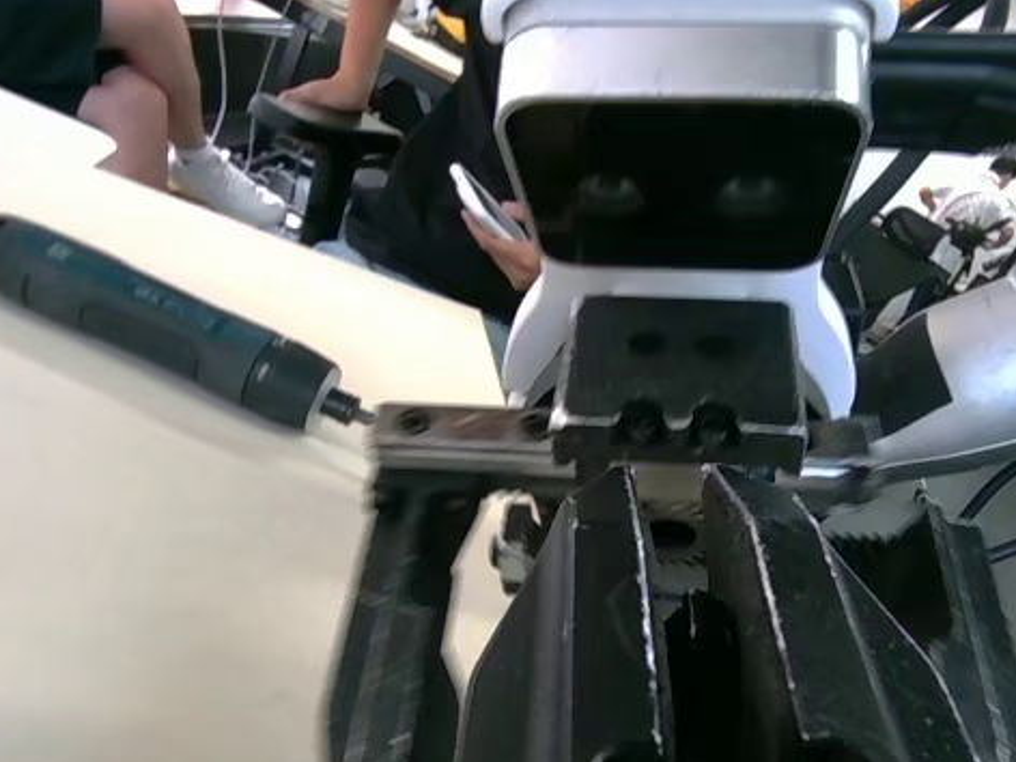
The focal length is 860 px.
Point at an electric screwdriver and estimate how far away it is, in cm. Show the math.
Location: (140, 328)
Opposite edges: (145, 360), (177, 289)
Size in the image = √((177 − 145)² + (360 − 289)²) = 78 px
Physical size ≈ 3.6 cm
Depth = focal length × physical size ÷ size in the image = 860 × 3.6 ÷ 78 = 39.7 cm
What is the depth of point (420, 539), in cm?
12.5
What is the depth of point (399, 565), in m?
0.121
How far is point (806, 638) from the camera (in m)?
0.064
